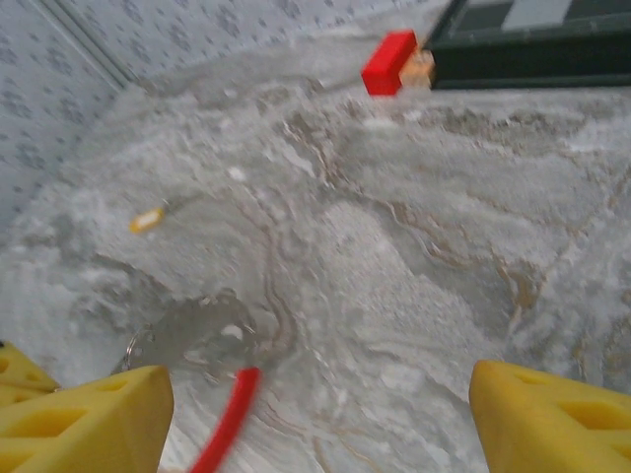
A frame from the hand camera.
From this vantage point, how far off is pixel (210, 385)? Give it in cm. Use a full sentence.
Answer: As far as I can tell, pixel (210, 385) is 27.2 cm from the camera.
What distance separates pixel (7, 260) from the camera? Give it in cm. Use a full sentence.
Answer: Relative to the camera, pixel (7, 260) sits at a depth of 53.4 cm.
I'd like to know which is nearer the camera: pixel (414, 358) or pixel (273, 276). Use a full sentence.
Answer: The nearer to the camera, of pixel (414, 358) and pixel (273, 276), is pixel (414, 358).
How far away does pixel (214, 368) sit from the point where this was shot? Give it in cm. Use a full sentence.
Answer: Relative to the camera, pixel (214, 368) sits at a depth of 27.9 cm.
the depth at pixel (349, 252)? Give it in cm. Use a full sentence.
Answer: From the viewpoint of this photo, pixel (349, 252) is 28.5 cm away.
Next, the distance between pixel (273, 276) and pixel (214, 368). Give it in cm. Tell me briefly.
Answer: The distance separating pixel (273, 276) and pixel (214, 368) is roughly 8.0 cm.
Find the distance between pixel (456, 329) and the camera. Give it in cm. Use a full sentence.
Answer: The estimated depth of pixel (456, 329) from the camera is 22.1 cm.
